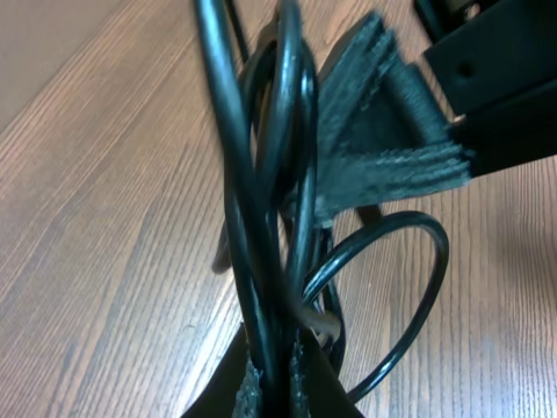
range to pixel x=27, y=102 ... 21 inches.
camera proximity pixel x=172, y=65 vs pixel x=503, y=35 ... Pixel x=503, y=35.
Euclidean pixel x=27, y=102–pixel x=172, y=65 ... 8 inches.
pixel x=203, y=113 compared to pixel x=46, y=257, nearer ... Pixel x=46, y=257.
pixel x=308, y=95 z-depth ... 3 inches.
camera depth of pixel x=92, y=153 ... 19 inches.
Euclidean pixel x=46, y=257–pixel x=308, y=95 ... 17 inches.
